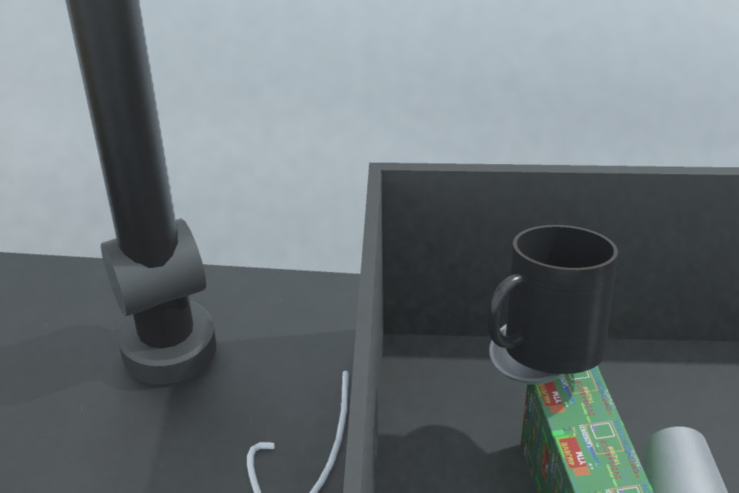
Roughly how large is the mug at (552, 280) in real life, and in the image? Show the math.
Actual span ≈ 12.8 cm
Edges: (541, 370), (560, 225)
Apparent span = sqrt((560 - 541)^2 + (370 - 225)^2) = 146 px
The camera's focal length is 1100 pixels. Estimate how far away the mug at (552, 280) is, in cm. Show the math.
Depth = focal length * actual span / apparent span = 1100 * 12.8 / 146 = 96.4 cm
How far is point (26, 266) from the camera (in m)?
1.269
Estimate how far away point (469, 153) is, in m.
1.460
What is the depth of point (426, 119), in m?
1.432
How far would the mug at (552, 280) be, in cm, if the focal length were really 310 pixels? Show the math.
Depth = focal length * actual span / apparent span = 310 * 12.8 / 146 = 27.2 cm
